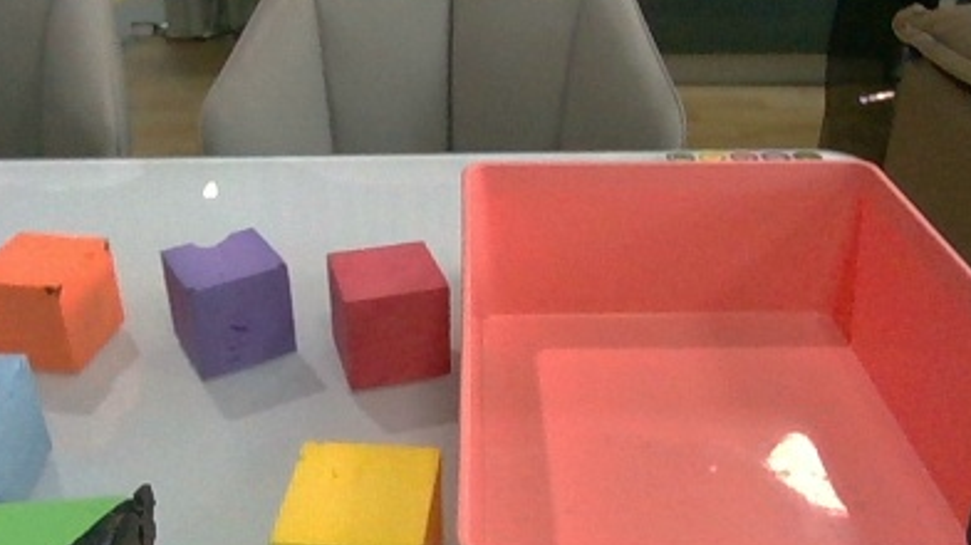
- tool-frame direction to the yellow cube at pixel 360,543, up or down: Down.
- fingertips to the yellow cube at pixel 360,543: 28.7 cm.
